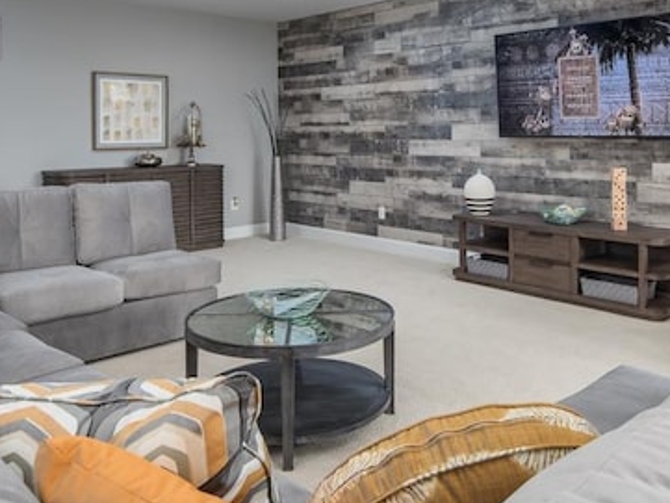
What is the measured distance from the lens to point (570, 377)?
349 cm

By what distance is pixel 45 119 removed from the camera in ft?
21.8

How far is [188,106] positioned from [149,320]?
4165mm

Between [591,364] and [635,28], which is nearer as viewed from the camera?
[591,364]

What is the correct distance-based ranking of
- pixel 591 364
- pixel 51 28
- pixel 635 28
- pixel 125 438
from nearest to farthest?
1. pixel 125 438
2. pixel 591 364
3. pixel 635 28
4. pixel 51 28

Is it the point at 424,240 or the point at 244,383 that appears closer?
the point at 244,383

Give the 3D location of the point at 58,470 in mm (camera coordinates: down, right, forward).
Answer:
(249, -315, 851)

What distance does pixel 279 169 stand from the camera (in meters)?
7.98

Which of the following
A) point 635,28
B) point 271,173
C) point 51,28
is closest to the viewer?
point 635,28

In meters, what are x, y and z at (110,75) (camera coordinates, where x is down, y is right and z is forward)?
(-1.69, -2.14, 7.01)

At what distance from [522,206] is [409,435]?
5.24 m

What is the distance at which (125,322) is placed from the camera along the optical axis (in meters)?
3.83

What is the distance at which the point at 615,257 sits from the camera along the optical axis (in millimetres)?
5094

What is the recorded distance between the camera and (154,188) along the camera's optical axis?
450 centimetres

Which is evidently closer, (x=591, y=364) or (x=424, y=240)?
(x=591, y=364)

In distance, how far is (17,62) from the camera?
6435 millimetres

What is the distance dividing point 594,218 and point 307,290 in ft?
10.3

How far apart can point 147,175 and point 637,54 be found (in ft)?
14.5

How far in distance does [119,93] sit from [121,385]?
6.39 m

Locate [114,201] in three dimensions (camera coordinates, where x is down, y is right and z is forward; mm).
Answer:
(-294, -1283, 4295)

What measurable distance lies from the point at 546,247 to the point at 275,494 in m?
4.37

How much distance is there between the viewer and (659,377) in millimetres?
2144

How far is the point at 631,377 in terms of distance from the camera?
2116 millimetres
